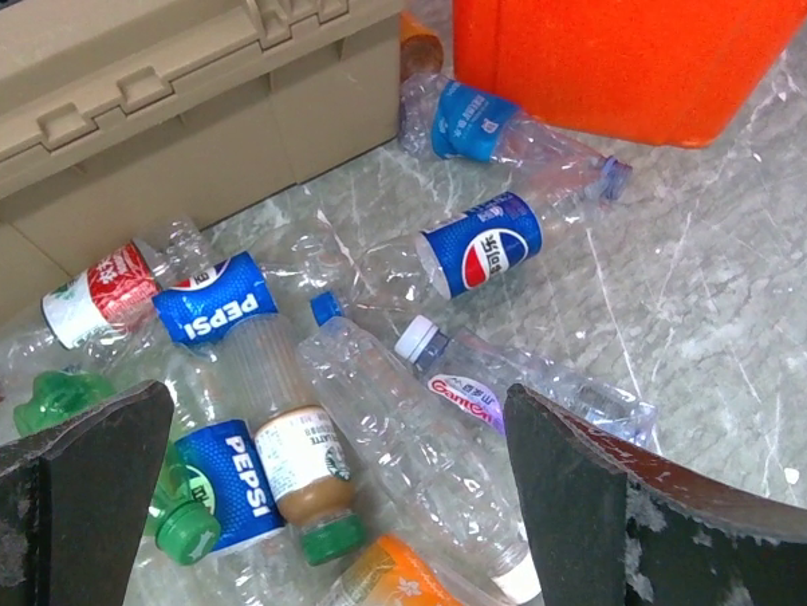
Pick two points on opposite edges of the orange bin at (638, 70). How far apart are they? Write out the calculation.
Physical span ≈ 22.9 cm
Edges: (456, 73), (763, 73)
Apparent span = 763 - 456 = 307 px
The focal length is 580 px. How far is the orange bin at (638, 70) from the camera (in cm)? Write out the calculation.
Distance = focal length · physical span / apparent span = 580 · 22.9 / 307 = 43.3 cm
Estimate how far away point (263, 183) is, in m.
0.48
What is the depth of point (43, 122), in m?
0.33
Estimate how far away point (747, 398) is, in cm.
39.9
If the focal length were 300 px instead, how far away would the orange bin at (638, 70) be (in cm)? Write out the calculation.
Distance = focal length · physical span / apparent span = 300 · 22.9 / 307 = 22.4 cm
